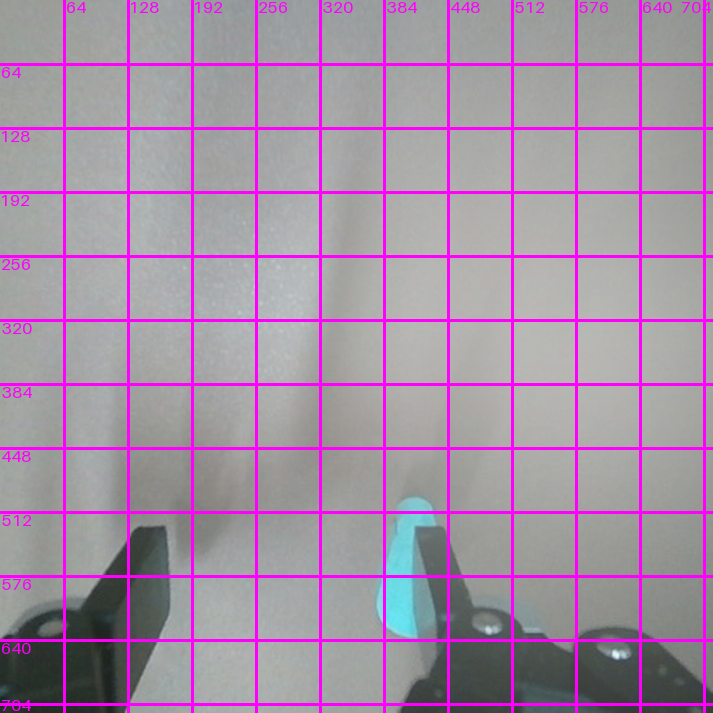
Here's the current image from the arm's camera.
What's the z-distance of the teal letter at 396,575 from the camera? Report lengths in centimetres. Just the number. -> 16.2
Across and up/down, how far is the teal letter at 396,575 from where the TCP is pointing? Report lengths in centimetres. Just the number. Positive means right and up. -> +2.6, -0.3
